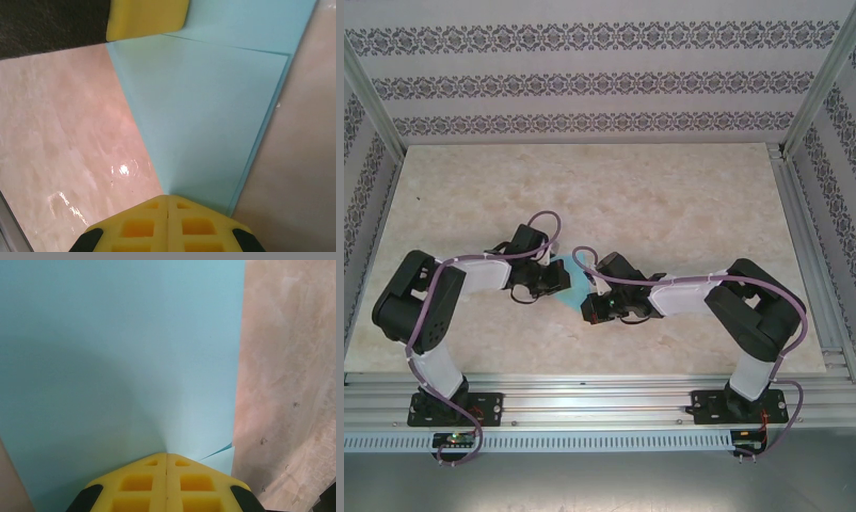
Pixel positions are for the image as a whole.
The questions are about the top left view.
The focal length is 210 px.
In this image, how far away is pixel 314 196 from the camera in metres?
0.064

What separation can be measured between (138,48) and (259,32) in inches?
2.16

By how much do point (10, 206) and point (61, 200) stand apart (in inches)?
3.97

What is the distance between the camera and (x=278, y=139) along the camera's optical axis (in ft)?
0.224

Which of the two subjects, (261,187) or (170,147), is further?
(170,147)

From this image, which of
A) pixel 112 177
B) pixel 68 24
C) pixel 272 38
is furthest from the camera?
pixel 112 177

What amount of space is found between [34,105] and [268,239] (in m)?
0.181

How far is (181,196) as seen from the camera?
0.092 metres

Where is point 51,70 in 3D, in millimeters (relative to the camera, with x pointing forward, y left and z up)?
(147, 84, 41)

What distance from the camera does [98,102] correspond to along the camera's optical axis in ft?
0.392

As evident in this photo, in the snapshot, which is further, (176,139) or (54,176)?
(54,176)

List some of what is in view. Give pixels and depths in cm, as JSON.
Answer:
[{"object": "paper", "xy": [210, 116], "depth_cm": 8.0}]

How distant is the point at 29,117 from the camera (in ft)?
0.558

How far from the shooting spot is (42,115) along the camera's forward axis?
0.516 ft

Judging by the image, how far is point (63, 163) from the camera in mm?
145

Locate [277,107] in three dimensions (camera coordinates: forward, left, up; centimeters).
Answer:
(6.8, -3.6, 0.7)

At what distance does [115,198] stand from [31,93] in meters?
0.116

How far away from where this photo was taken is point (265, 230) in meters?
0.072
